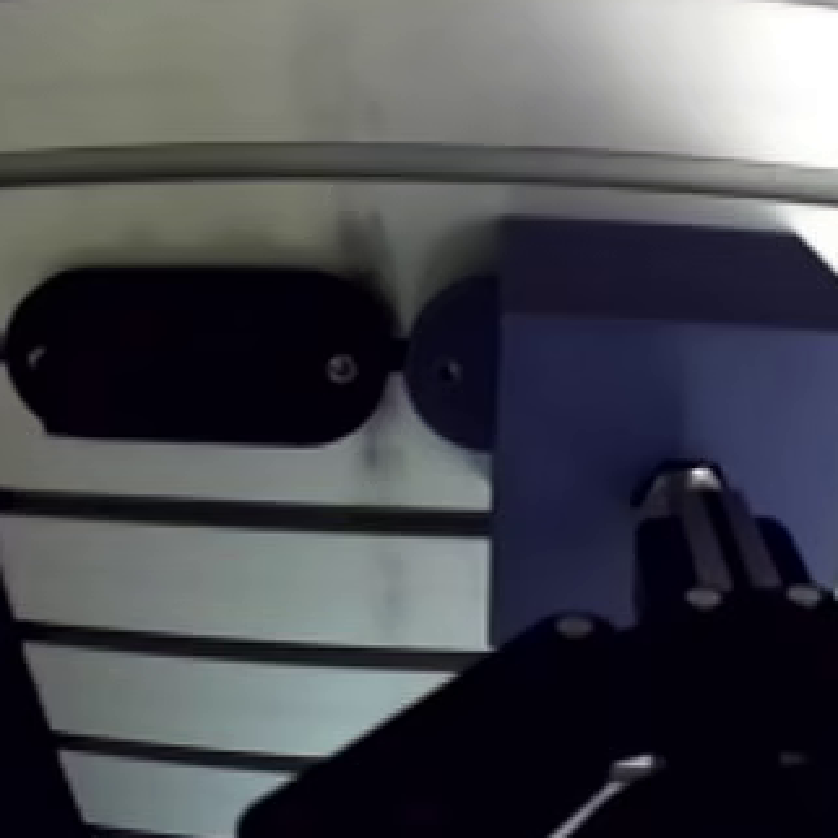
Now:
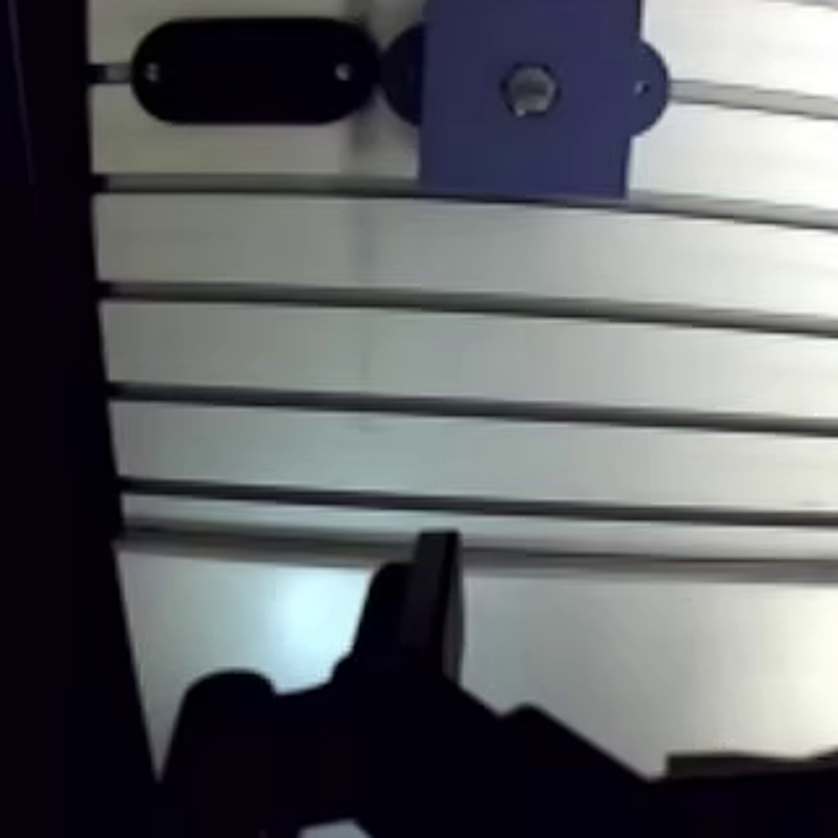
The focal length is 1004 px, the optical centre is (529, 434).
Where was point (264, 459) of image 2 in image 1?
hidden
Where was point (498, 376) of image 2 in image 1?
hidden
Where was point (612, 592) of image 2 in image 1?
out of view
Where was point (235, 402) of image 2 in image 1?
[224, 761]
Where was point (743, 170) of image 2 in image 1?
out of view
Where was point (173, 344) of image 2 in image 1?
[131, 699]
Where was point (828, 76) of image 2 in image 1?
out of view
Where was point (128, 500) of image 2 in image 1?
out of view
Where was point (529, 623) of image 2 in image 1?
out of view
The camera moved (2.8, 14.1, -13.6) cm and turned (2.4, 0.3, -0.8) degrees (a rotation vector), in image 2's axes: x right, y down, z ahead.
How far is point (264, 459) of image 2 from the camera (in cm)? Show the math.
Same point in image 1: hidden, so can't triangulate
Depth ≈ 46.4 cm
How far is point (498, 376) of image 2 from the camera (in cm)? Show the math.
Same point in image 1: hidden, so can't triangulate
Depth ≈ 45.1 cm
